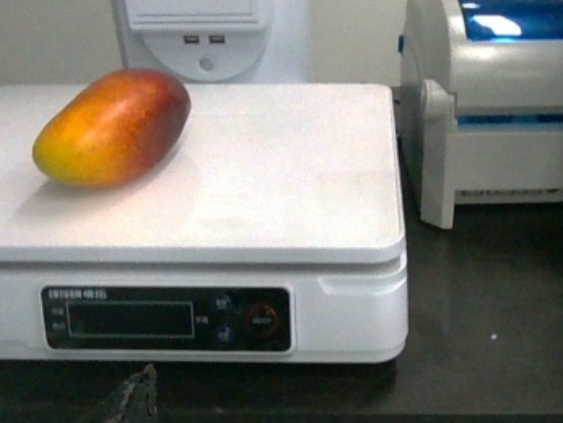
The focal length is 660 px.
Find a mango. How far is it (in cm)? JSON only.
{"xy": [121, 124], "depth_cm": 37.0}
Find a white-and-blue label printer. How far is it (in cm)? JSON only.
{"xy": [529, 75], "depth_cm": 46.6}
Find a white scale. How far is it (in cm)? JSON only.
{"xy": [5, 277], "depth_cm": 34.3}
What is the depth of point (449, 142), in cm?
48.7
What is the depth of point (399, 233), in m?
0.354
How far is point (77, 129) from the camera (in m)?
0.361
